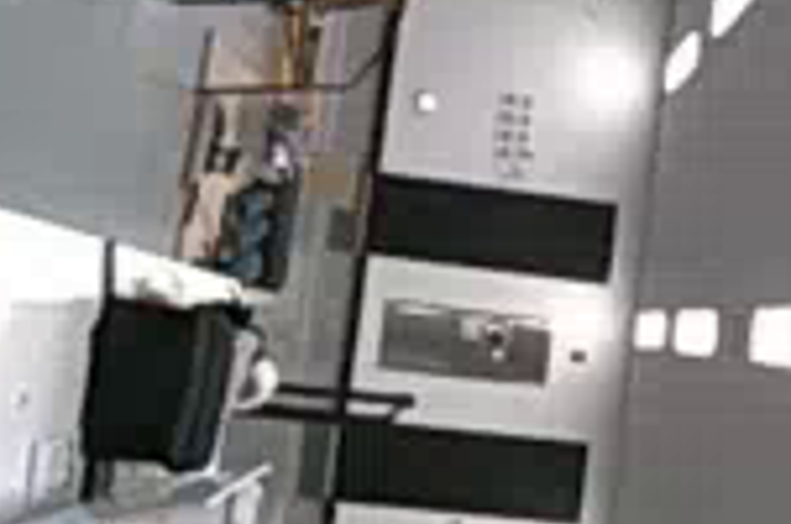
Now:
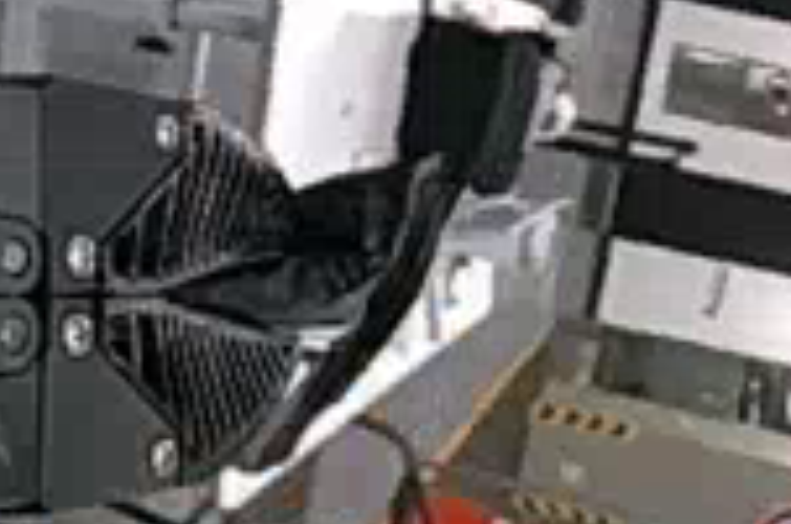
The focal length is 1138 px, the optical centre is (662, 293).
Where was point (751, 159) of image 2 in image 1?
[473, 406]
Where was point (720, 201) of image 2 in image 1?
[445, 452]
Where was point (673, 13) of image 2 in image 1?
[380, 270]
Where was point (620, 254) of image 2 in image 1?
[346, 518]
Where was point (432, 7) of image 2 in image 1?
[113, 288]
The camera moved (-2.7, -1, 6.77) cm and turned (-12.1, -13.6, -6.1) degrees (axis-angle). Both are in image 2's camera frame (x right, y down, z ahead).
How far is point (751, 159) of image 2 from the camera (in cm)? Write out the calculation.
In image 1: (473, 406)
Lens distortion: small
With the camera's turn undone = (473, 406) rotated by (12.1, 13.6, 6.1) degrees = (747, 158)
Parallax in x = 747 − 751 = -4 px, too small to triangulate
Estimated depth ≈ 949.9 cm
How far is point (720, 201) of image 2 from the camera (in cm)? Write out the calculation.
In image 1: (445, 452)
Lens distortion: small
With the camera's turn undone = (445, 452) rotated by (12.1, 13.6, 6.1) degrees = (716, 200)
Parallax in x = 716 − 720 = -4 px, too small to triangulate
Estimated depth ≈ 959.5 cm
